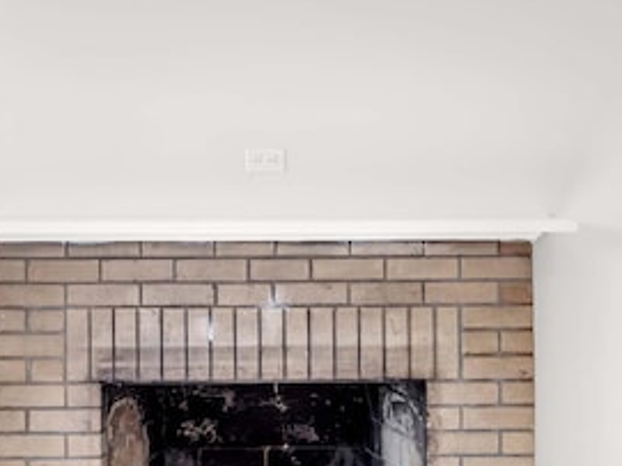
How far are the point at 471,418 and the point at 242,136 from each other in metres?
1.03

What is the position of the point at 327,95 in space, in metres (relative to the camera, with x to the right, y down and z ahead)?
(0.04, -0.39, 3.10)

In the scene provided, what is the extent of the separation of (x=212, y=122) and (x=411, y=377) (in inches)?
36.4

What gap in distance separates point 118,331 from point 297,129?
2.54ft

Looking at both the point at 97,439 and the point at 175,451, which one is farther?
the point at 175,451

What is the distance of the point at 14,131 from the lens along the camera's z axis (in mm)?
3050

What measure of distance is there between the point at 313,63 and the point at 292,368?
0.88m

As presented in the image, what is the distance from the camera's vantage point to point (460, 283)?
9.71 ft

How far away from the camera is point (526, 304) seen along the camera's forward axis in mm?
2974

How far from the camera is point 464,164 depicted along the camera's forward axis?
3.11 metres

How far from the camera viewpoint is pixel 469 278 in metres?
2.96

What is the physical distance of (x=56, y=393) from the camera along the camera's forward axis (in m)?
2.88

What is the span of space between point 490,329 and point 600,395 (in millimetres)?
419

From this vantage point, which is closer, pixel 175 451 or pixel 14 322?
pixel 14 322

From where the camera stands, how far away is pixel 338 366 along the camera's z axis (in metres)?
2.91

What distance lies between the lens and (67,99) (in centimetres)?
306

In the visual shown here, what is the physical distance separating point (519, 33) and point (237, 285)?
1090mm

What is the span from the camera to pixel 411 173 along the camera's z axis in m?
3.10

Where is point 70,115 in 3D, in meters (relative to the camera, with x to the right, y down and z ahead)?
(-0.69, -0.33, 3.06)

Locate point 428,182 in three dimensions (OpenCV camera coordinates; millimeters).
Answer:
(336, -142, 3101)
